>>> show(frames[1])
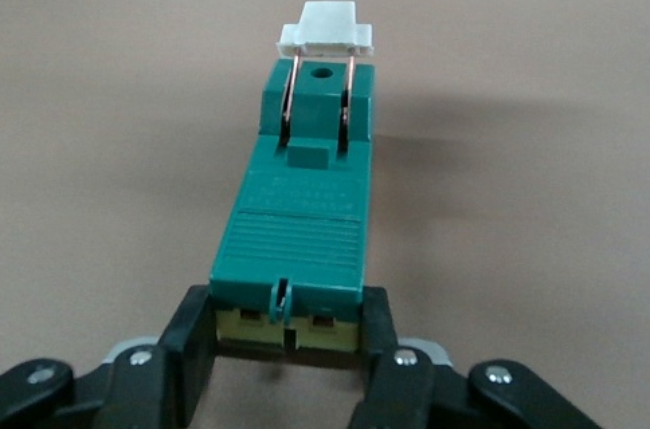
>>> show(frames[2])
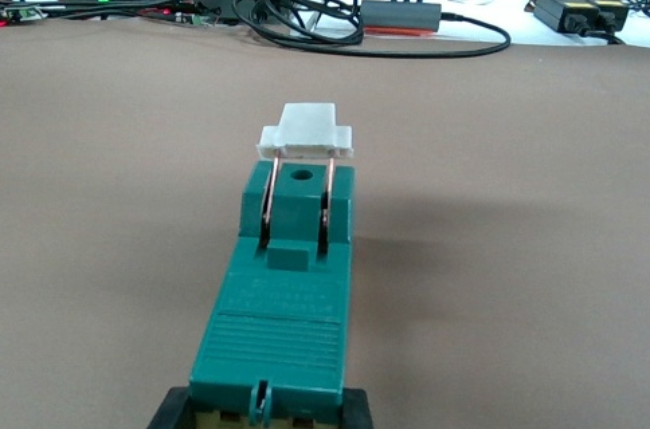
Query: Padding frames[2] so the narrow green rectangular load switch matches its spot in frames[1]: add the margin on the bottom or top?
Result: bottom
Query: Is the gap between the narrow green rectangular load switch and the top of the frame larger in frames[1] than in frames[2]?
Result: no
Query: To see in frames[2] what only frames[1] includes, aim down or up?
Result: down
